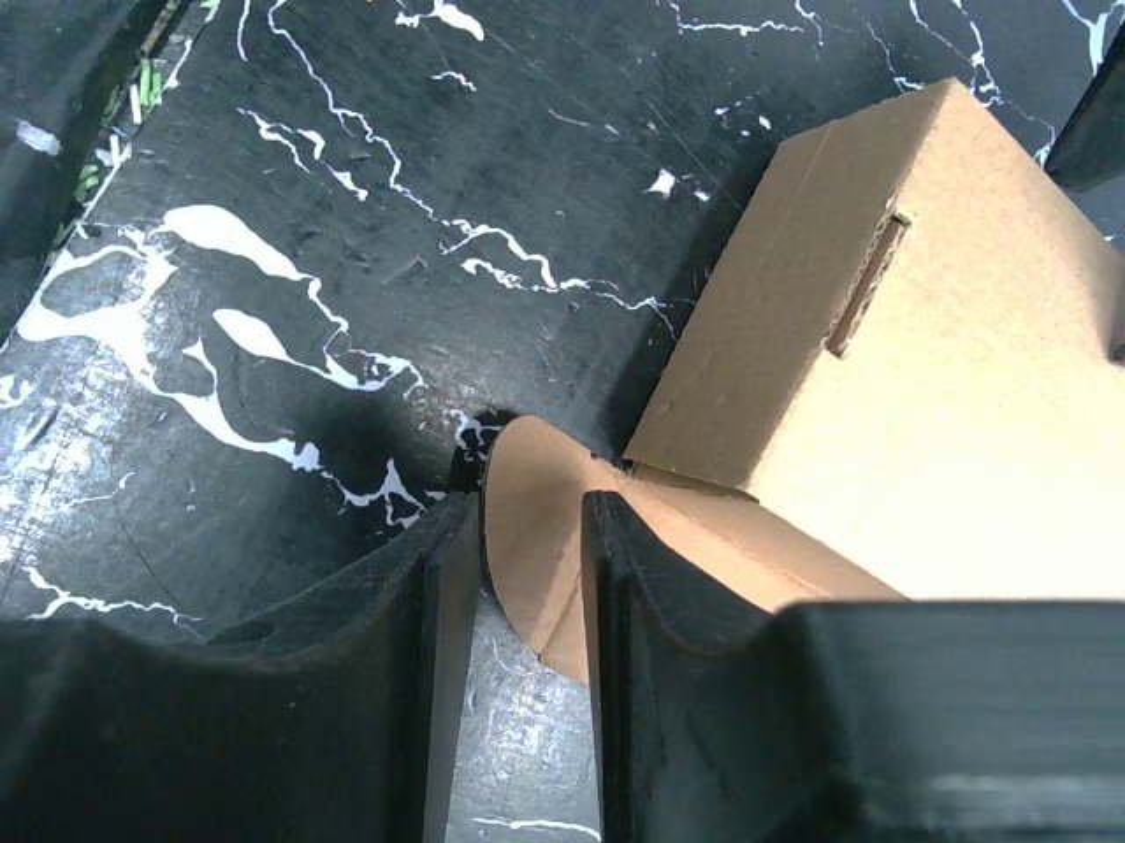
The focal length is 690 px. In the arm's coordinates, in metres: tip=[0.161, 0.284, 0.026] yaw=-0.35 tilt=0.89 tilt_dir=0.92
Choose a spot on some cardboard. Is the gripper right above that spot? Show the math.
Cardboard: at (892, 373)
Spot straight below the gripper: (518, 502)
Gap right in the picture ≈ 0.057 m
Gap up in the picture ≈ 0.028 m
Picture right, in the arm's axes = (cos(yaw), sin(yaw)) = (cos(-0.35), sin(-0.35)) = (0.939, -0.343)
Picture up, in the arm's axes = (-sin(yaw), cos(yaw)) = (0.343, 0.939)
Move = gap right * picture right + gap up * picture up = 0.057 * (0.939, -0.343) + 0.028 * (0.343, 0.939) = (0.063, 0.007) m
Goal = tip + move = (0.161, 0.284) + (0.063, 0.007) = (0.224, 0.291) m
Length of the move = sqrt(0.063^2 + 0.007^2) = 0.063 m
Lined up (within 0.02 m)? 0.063 >= 0.02, so no
